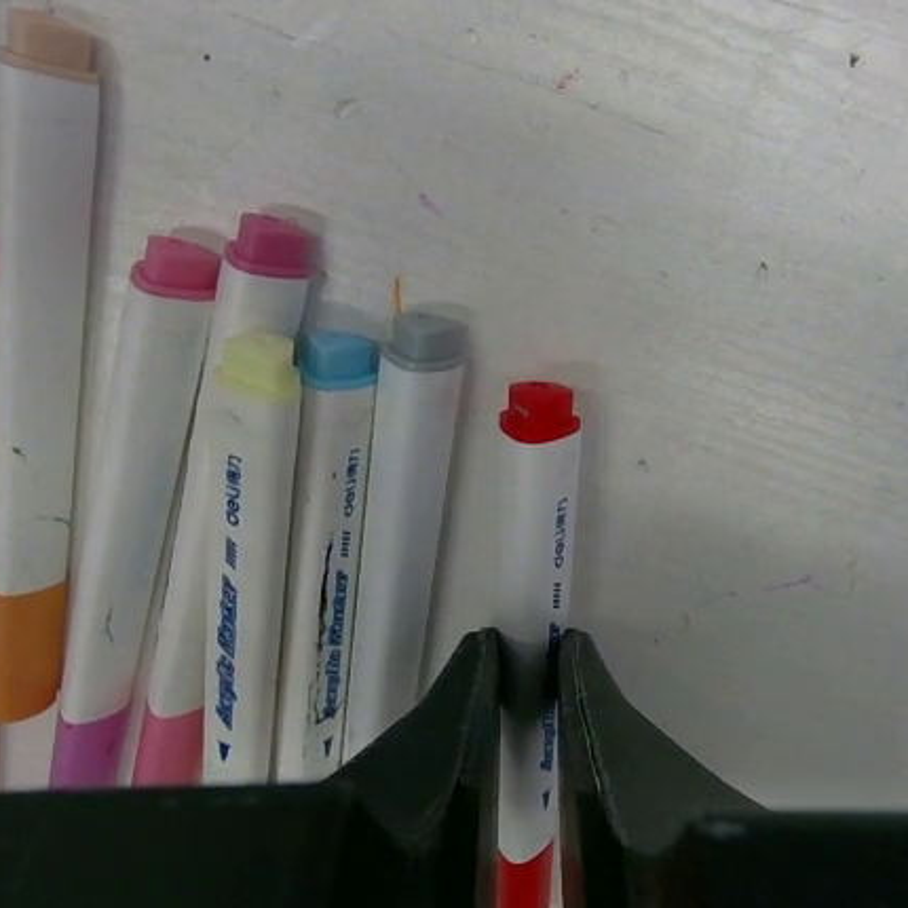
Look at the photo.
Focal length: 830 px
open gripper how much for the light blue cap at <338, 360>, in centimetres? 1.2 centimetres.
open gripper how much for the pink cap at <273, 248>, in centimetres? 1.2 centimetres.
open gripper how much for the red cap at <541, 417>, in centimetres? 1.0 centimetres.
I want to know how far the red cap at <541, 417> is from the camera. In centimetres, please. 12.5 centimetres.
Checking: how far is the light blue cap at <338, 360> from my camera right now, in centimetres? 12.7 centimetres.
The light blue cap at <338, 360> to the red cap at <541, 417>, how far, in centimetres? 3.2 centimetres.
